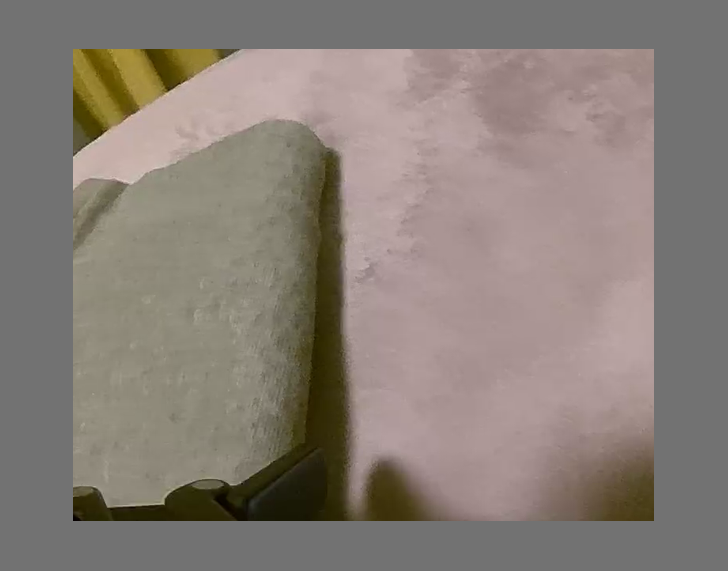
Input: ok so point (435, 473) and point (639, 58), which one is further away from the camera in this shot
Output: Point (639, 58) is further away.
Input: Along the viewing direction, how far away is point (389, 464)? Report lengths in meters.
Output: 0.191 meters, roughly.
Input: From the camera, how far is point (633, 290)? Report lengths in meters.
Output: Maybe 0.194 meters.
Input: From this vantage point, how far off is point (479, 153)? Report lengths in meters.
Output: 0.262 meters.
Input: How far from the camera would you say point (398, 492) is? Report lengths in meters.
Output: I'd estimate 0.183 meters.
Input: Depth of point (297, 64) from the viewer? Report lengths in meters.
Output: Maybe 0.381 meters.
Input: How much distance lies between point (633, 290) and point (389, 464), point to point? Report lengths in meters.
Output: That's roughly 0.106 meters.
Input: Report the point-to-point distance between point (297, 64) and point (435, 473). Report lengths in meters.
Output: I'd say 0.297 meters.
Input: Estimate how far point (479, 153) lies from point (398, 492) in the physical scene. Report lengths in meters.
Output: Approximately 0.156 meters.
